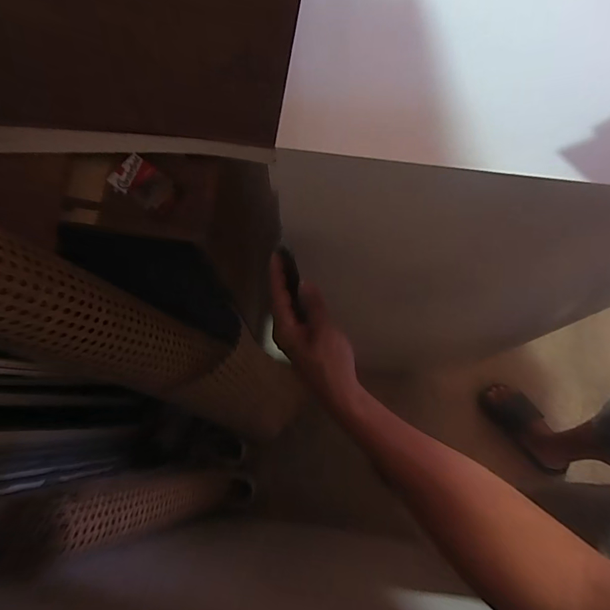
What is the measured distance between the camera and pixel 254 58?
45.3 cm

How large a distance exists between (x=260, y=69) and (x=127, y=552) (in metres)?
0.717

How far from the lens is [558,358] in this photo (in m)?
1.160

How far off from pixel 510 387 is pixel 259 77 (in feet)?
3.234

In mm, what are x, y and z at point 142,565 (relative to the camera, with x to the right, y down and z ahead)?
(-242, 389, 617)

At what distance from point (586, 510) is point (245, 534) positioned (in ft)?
2.168

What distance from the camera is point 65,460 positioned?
719 millimetres

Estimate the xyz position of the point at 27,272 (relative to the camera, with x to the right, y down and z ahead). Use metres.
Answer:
(-0.285, -0.033, 0.424)

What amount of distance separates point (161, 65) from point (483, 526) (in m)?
0.564

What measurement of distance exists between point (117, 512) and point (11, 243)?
41.8 centimetres

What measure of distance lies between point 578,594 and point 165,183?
58.9cm

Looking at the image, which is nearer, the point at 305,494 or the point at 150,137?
the point at 150,137

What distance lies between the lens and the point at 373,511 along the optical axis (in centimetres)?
101.8

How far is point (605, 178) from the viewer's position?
30.3 cm

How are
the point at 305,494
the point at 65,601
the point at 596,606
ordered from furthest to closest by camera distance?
the point at 305,494
the point at 65,601
the point at 596,606

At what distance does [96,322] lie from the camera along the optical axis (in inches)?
20.01

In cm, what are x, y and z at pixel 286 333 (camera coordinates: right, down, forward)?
(-1.7, 2.6, 37.9)

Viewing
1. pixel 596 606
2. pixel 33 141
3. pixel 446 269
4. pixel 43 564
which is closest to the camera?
pixel 596 606

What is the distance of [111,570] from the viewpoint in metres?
0.565

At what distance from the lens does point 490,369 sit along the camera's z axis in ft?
3.672

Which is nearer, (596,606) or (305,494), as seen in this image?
(596,606)

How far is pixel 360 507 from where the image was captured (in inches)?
40.27

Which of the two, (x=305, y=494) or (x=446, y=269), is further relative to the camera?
(x=305, y=494)
